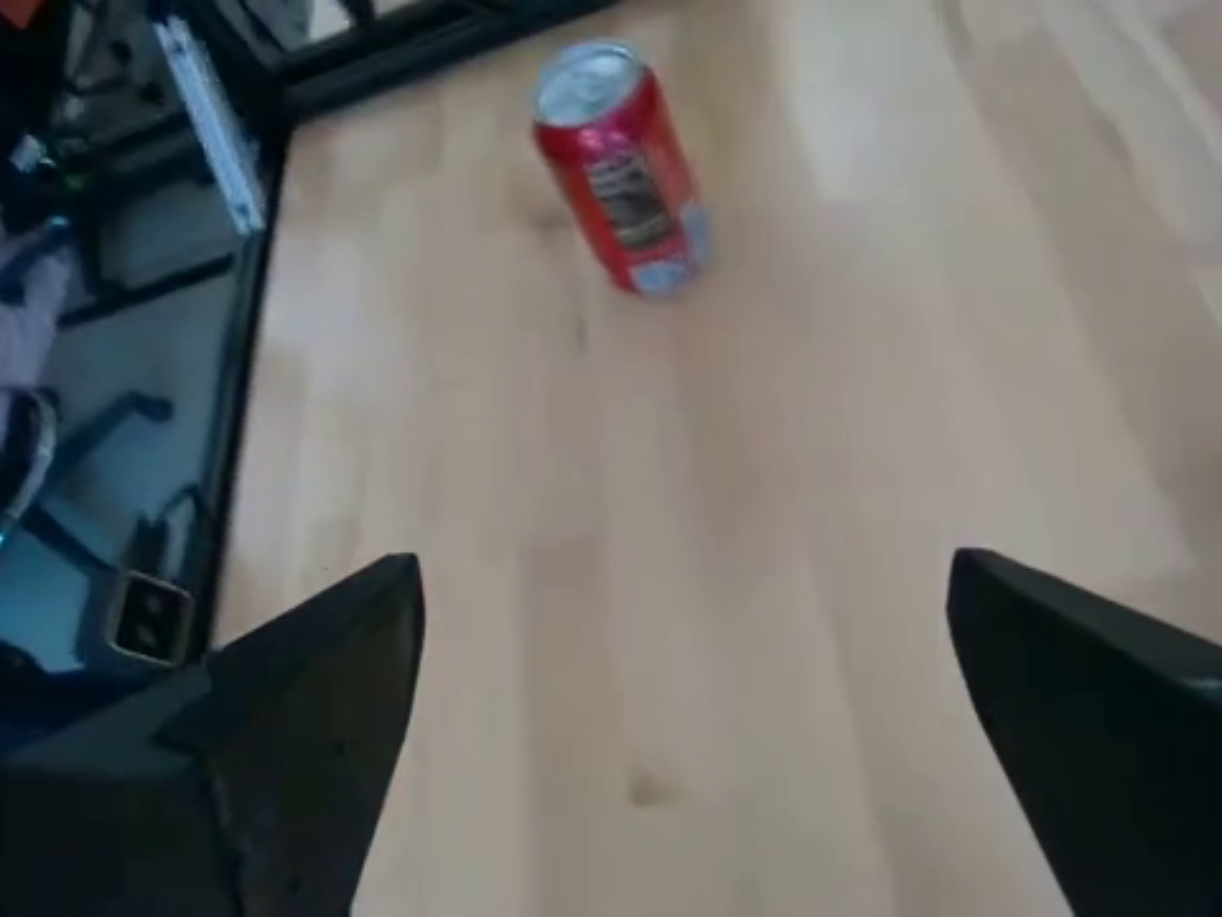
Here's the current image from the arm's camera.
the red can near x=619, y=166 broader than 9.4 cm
No.

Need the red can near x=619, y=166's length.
13 cm.

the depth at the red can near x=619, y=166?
39 cm.

